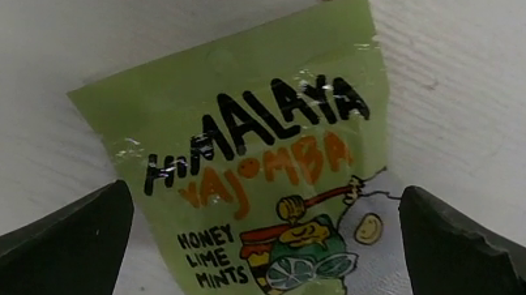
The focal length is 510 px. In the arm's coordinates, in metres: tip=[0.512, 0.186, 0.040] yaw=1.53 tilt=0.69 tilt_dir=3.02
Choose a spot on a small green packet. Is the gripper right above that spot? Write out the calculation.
Small green packet: pixel (243, 139)
Spot straight below the gripper: (264, 189)
Error right in the image ≈ -0.007 m
Error up in the image ≈ 0.015 m
Image right, in the arm's axes = (cos(yaw), sin(yaw)) = (cos(1.53), sin(1.53)) = (0.041, 0.999)
Image up, in the arm's axes = (-sin(yaw), cos(yaw)) = (-0.999, 0.041)
Move = error right · image right + error up · image up = -0.007 · (0.041, 0.999) + 0.015 · (-0.999, 0.041) = (-0.015, -0.006) m
New position = tip + move = (0.512, 0.186) + (-0.015, -0.006) = (0.497, 0.180) m
Length of the move = √((-0.015)² + (-0.006)²) = 0.016 m
Lined up (within 0.02 m)? 0.016 < 0.02, so yes
